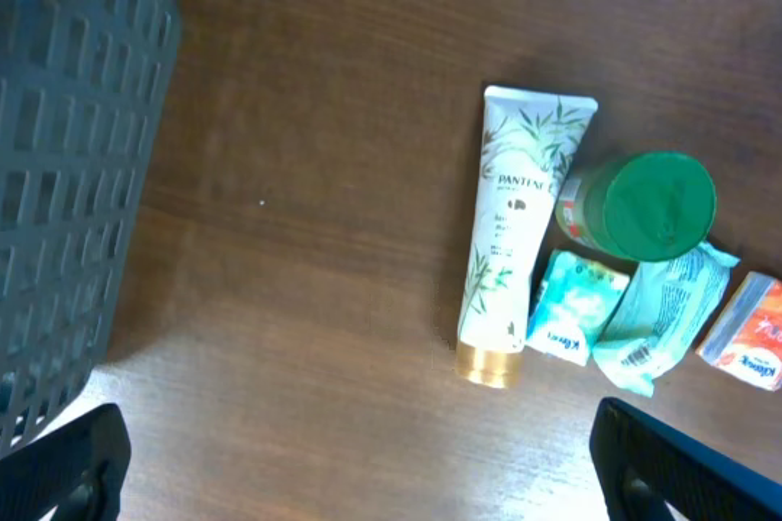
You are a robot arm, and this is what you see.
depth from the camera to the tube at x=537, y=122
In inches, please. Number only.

12.8

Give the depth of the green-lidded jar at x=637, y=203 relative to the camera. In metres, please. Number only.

0.274

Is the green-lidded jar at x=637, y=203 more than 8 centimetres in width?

No.

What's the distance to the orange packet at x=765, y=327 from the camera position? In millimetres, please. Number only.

335

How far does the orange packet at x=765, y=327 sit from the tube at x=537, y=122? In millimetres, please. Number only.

222

